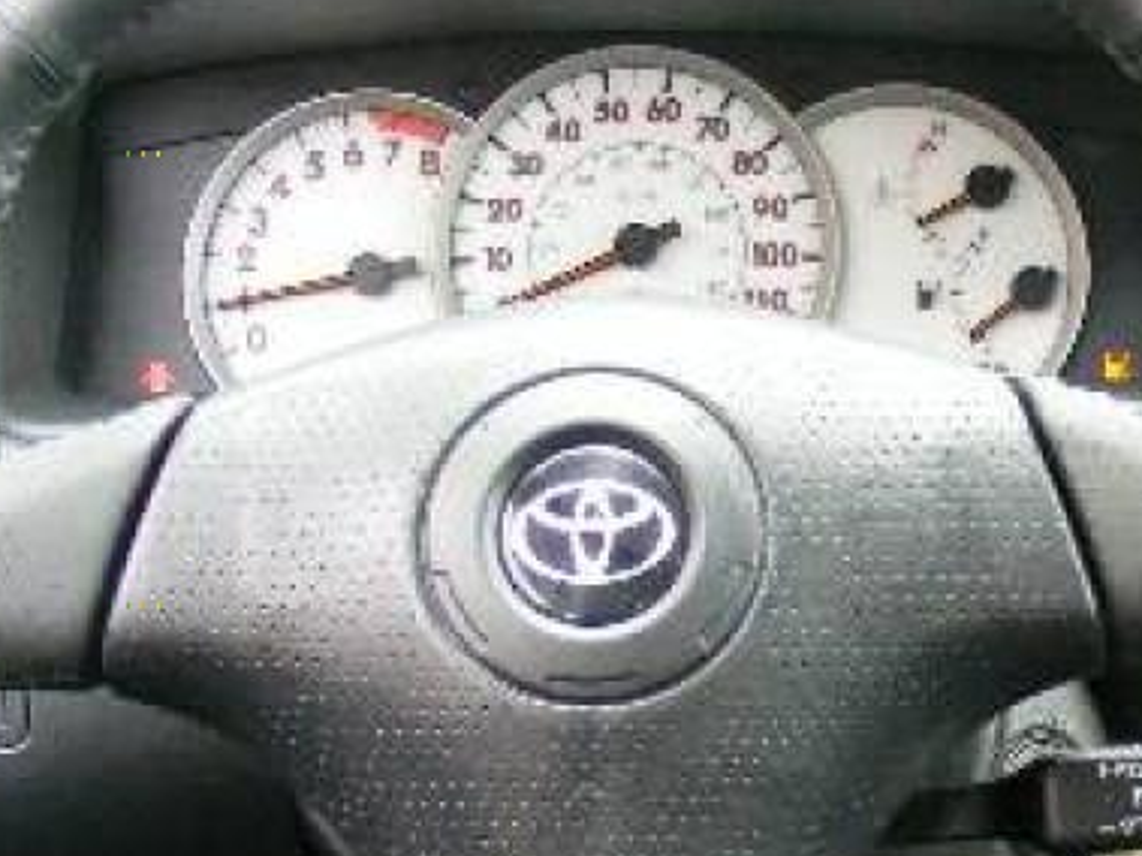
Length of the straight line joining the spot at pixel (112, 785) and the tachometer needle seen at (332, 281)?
0.5 feet

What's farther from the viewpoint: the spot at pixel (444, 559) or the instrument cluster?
the instrument cluster

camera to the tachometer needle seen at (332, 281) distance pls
4.5 feet

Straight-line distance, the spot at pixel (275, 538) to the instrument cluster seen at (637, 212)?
0.8 feet

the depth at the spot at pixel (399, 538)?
3.8 feet

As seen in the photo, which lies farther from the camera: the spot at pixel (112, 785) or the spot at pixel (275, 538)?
the spot at pixel (112, 785)

